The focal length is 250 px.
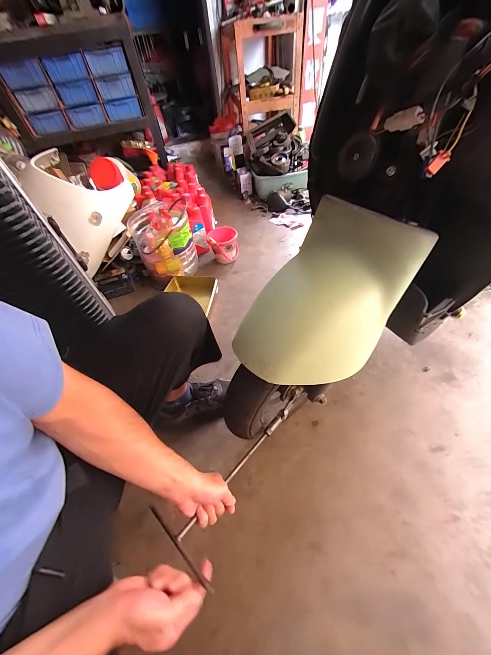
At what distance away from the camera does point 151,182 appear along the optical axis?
4.868ft

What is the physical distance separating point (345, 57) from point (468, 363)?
909mm

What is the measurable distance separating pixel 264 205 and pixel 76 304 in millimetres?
1336

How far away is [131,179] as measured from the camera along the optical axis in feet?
4.52

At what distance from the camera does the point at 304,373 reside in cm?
39.5

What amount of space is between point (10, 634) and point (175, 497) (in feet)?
0.70

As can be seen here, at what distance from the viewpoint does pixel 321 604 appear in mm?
514

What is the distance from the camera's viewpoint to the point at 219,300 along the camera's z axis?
3.722ft

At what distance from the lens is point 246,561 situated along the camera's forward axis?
567 mm

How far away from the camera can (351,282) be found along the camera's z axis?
39.8 cm

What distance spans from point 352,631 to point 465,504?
37.5 centimetres

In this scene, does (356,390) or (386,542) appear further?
(356,390)

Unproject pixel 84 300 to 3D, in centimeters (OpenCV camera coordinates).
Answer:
(-49.3, -8.2, 76.3)

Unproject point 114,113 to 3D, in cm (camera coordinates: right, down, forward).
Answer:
(-81.9, -133.1, 155.4)

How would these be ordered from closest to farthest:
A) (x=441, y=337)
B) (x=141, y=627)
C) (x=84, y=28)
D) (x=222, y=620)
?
(x=141, y=627) < (x=222, y=620) < (x=441, y=337) < (x=84, y=28)

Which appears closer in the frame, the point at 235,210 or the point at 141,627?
the point at 141,627

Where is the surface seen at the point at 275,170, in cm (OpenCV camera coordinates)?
(18.8, -98.6, 155.9)

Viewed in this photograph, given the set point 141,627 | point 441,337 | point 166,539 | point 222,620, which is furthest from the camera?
point 441,337

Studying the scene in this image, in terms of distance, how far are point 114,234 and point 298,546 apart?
128.4cm

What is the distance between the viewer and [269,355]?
0.41 meters

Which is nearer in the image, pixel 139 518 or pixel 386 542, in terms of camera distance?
pixel 386 542

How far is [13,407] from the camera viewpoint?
0.774 feet

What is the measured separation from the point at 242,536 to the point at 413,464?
47.4 centimetres
